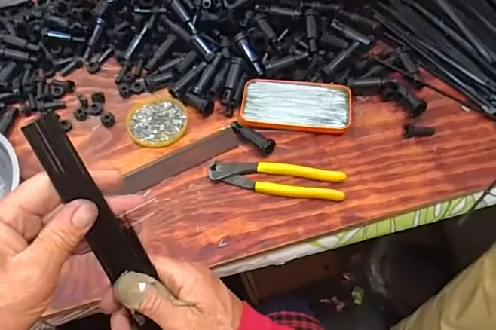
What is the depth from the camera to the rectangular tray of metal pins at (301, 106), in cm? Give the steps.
Opposite edges: (240, 102), (352, 111)
Real size across the line of sight: about 15.2 cm
Size in pixels = sqrt((352 - 240)^2 + (111 - 102)^2) = 112 px
Focal length: about 420 px
Distance = focal length * real size / size in pixels = 420 * 15.2 / 112 = 57.0 cm
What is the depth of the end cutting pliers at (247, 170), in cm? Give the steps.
Opposite edges: (208, 174), (343, 192)
Real size across the line of sight: about 16.9 cm
Size in pixels = sqrt((343 - 208)^2 + (192 - 174)^2) = 136 px
Distance = focal length * real size / size in pixels = 420 * 16.9 / 136 = 52.2 cm
